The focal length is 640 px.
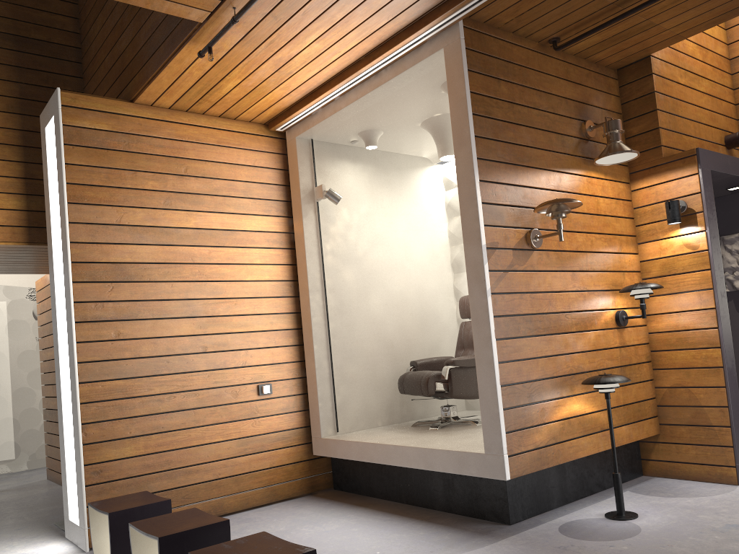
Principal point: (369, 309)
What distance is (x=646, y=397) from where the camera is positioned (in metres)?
4.63

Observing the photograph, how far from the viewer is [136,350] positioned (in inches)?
175

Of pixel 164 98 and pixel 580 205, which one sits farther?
pixel 164 98

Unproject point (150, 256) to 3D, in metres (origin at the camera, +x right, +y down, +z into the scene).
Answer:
(-1.57, -0.38, 4.58)

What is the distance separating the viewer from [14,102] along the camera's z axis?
5.22 m

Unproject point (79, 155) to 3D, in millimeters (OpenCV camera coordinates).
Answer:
(-1974, -1046, 4355)

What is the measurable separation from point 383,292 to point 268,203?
1.26 meters

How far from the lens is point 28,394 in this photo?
7976mm

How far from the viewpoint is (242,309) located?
16.3ft

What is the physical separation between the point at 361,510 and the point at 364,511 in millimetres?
56

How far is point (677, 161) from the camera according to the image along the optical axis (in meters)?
4.52

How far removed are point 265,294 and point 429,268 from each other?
1.69 meters

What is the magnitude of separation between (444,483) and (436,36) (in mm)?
2871

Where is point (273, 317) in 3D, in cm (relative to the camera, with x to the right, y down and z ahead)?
(-77, 7, 515)

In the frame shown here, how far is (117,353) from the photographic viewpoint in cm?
437

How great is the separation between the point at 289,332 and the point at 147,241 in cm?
132

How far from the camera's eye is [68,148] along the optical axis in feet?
14.2

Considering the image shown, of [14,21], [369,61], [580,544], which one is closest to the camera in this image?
[580,544]

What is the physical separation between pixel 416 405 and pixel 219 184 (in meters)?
2.54

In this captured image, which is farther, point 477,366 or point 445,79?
point 445,79

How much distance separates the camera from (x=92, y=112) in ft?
14.5

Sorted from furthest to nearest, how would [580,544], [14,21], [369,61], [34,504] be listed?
[34,504] > [14,21] > [369,61] > [580,544]

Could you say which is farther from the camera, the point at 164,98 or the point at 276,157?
the point at 276,157
